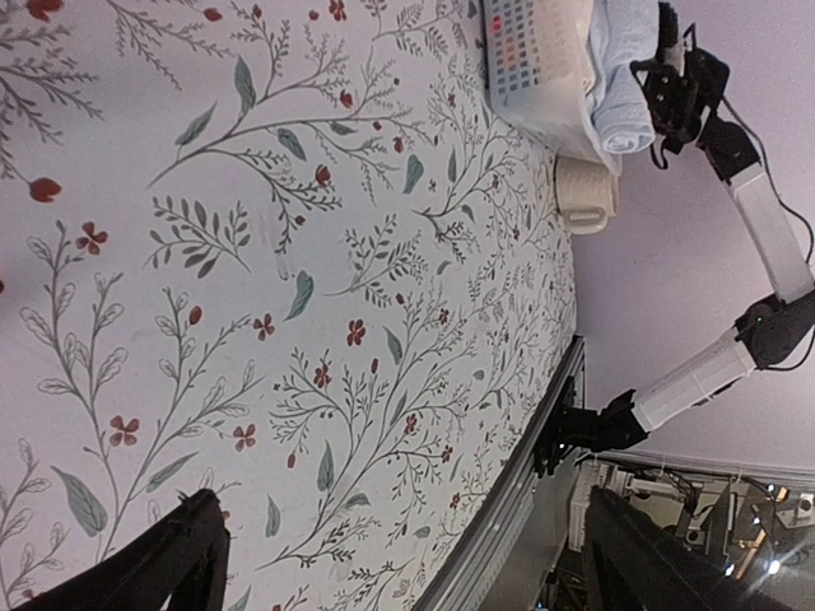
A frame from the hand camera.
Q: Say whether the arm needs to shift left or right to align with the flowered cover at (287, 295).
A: Left for the flowered cover at (287, 295).
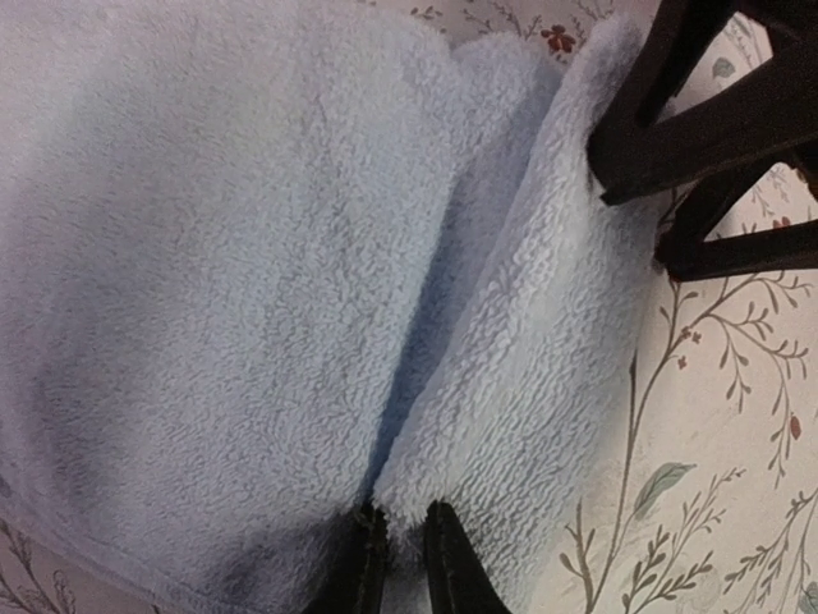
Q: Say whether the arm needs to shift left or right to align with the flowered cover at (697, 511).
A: Right for the flowered cover at (697, 511).
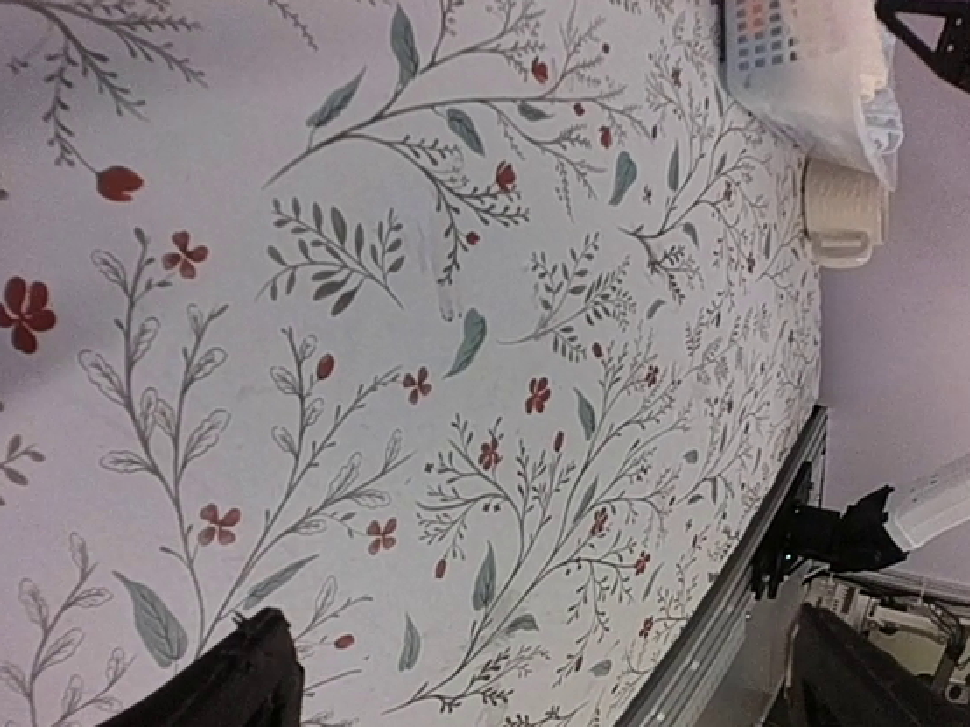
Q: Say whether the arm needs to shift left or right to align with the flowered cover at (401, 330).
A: Left for the flowered cover at (401, 330).
